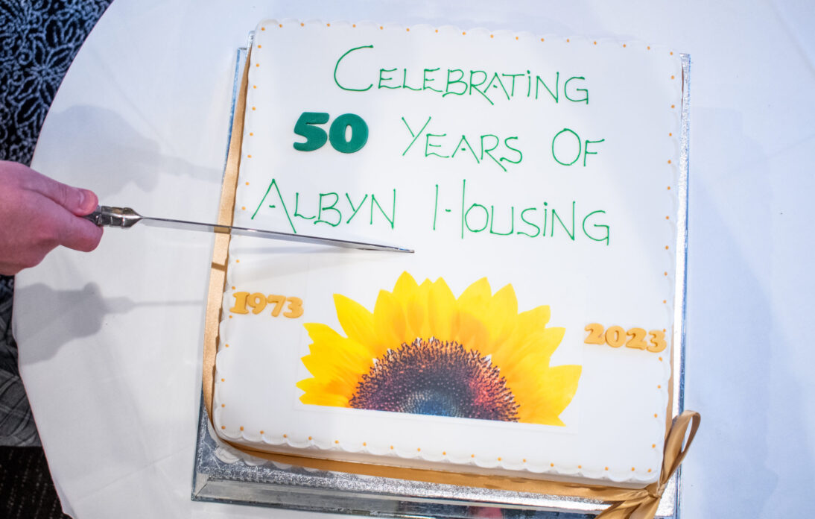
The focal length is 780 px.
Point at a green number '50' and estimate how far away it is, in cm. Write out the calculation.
Pixel: (333, 132)
Edge pixels: (294, 130), (366, 134)
Size in pixels = sqrt((366 - 294)^2 + (134 - 130)^2) = 72 px
Real size ≈ 5.8 cm
Depth = focal length * real size / size in pixels = 780 * 5.8 / 72 = 62.8 cm
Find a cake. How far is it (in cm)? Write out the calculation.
Pixel: (483, 265)
Edge pixels: (241, 153), (672, 349)
Size in pixels = sqrt((672 - 241)^2 + (349 - 153)^2) = 473 px
Real size ≈ 36.9 cm
Depth = focal length * real size / size in pixels = 780 * 36.9 / 473 = 60.8 cm
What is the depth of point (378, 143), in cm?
62.2
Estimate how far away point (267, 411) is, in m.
0.597
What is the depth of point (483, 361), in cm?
59.5
